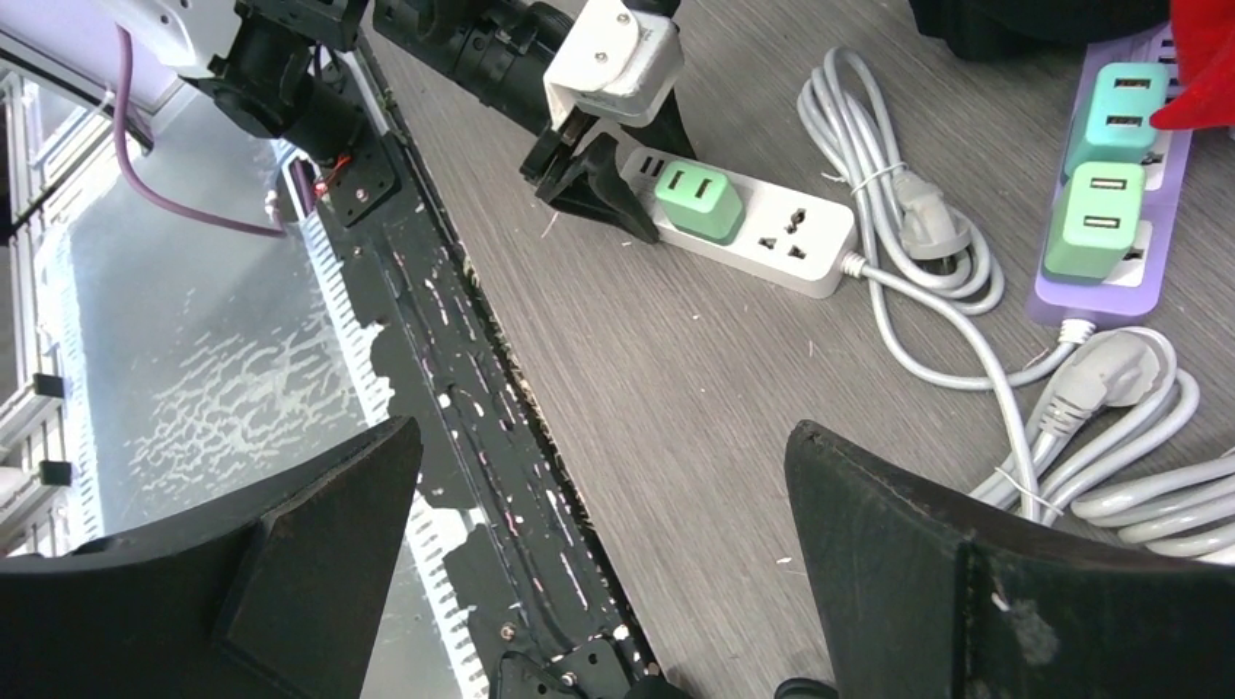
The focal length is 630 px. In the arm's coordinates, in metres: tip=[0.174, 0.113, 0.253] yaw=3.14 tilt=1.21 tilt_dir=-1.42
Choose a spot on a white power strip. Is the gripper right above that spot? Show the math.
White power strip: at (795, 239)
Spot straight below the gripper: (765, 503)
Gap right in the image ≈ 0.035 m
Gap up in the image ≈ 0.147 m
Image right, in the arm's axes = (cos(yaw), sin(yaw)) = (cos(3.14), sin(3.14)) = (-1.000, 0.002)
Image up, in the arm's axes = (-sin(yaw), cos(yaw)) = (-0.002, -1.000)
Move = gap right × image right + gap up × image up = 0.035 × (-1.000, 0.002) + 0.147 × (-0.002, -1.000) = (-0.035, -0.147) m
Target = tip + move = (0.174, 0.113) + (-0.035, -0.147) = (0.139, -0.034) m
Length of the move = √((-0.035)² + (-0.147)²) = 0.151 m
Lined up (within 0.02 m)? 0.151 ≥ 0.02, so no
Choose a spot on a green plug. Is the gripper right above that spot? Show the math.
Green plug: at (696, 195)
Spot straight below the gripper: (765, 503)
Gap right in the image ≈ -0.012 m
Gap up in the image ≈ 0.162 m
Image right, in the arm's axes = (cos(yaw), sin(yaw)) = (cos(3.14), sin(3.14)) = (-1.000, 0.002)
Image up, in the arm's axes = (-sin(yaw), cos(yaw)) = (-0.002, -1.000)
Move = gap right × image right + gap up × image up = -0.012 × (-1.000, 0.002) + 0.162 × (-0.002, -1.000) = (0.012, -0.162) m
Target = tip + move = (0.174, 0.113) + (0.012, -0.162) = (0.186, -0.049) m
Length of the move = √(0.012² + (-0.162)²) = 0.162 m
Lined up (within 0.02 m)? 0.162 ≥ 0.02, so no
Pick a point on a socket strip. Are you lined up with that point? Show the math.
Socket strip: at (1117, 302)
Spot straight below the gripper: (765, 503)
Gap right in the image ≈ 0.173 m
Gap up in the image ≈ 0.080 m
Image right, in the arm's axes = (cos(yaw), sin(yaw)) = (cos(3.14), sin(3.14)) = (-1.000, 0.002)
Image up, in the arm's axes = (-sin(yaw), cos(yaw)) = (-0.002, -1.000)
Move = gap right × image right + gap up × image up = 0.173 × (-1.000, 0.002) + 0.080 × (-0.002, -1.000) = (-0.173, -0.080) m
Target = tip + move = (0.174, 0.113) + (-0.173, -0.080) = (0.001, 0.033) m
Length of the move = √((-0.173)² + (-0.080)²) = 0.191 m
Lined up (within 0.02 m)? 0.191 ≥ 0.02, so no
